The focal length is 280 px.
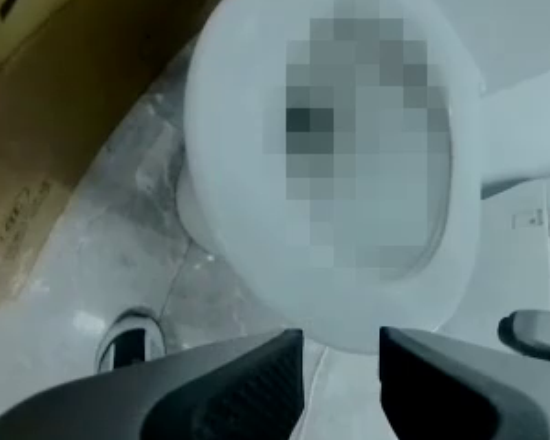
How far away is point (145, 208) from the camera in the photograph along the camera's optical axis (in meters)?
0.513

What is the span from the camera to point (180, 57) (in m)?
0.558

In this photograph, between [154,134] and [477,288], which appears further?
[477,288]

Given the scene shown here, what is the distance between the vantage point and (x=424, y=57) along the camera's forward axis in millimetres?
282

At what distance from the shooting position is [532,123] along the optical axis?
572mm

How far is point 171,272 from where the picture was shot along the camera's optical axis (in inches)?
20.57

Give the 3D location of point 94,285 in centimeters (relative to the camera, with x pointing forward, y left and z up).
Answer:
(47.0, 32.2, -11.6)

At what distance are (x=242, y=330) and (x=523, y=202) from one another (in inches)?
37.61

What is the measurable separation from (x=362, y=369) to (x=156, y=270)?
563 millimetres

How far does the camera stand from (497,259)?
0.728 meters

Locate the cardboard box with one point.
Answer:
(30, 6)

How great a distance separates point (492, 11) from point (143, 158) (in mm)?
624

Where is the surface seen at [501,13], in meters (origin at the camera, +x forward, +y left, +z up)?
(0.234, -0.292, 0.283)

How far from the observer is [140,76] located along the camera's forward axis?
0.438m

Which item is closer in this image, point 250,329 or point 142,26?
point 142,26

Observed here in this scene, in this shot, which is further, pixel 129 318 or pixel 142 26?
pixel 129 318

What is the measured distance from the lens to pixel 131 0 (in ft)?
0.774

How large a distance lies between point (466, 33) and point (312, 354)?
70.7 centimetres
